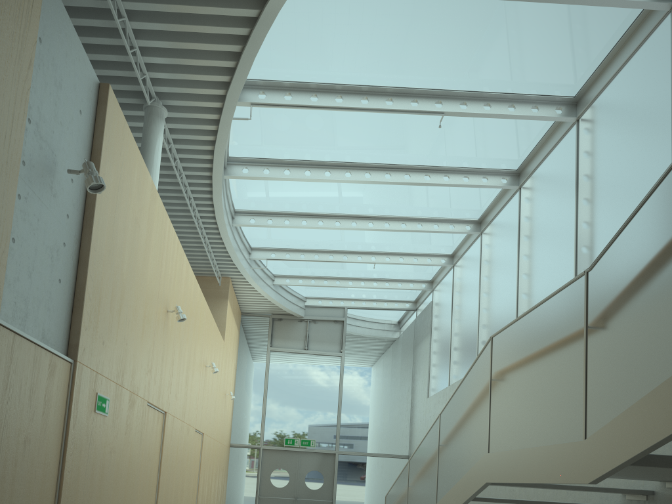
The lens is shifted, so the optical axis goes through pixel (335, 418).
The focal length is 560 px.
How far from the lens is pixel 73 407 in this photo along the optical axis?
3816 mm

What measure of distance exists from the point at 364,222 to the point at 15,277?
25.7 ft

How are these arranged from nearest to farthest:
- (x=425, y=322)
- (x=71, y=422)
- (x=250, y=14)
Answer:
(x=71, y=422) → (x=250, y=14) → (x=425, y=322)

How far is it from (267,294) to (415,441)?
16.9ft

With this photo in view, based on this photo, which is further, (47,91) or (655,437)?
(47,91)

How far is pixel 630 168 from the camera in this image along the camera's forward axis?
223 inches

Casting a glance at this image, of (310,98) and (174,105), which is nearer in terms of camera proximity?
(174,105)

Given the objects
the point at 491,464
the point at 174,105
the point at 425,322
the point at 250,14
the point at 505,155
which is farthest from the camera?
the point at 425,322

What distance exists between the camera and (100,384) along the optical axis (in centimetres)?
432

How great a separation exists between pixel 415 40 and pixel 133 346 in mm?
4300

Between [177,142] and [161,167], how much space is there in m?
0.73

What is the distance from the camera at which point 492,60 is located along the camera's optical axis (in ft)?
20.1

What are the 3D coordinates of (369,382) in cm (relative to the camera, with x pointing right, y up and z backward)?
(89, 97, -1497)

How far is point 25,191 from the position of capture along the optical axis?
122 inches

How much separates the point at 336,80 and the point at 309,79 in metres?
0.32

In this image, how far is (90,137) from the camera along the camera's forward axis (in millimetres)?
3959

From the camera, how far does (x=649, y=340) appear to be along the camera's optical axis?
105 inches

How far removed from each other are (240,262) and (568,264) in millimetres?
6274

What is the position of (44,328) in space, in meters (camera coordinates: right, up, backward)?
(-1.81, 0.56, -3.46)

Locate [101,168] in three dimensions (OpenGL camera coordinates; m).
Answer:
(-1.69, 1.81, -4.02)

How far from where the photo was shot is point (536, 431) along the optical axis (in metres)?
3.79

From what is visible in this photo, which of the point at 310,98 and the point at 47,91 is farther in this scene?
the point at 310,98

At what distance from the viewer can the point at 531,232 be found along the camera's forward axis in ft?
26.3
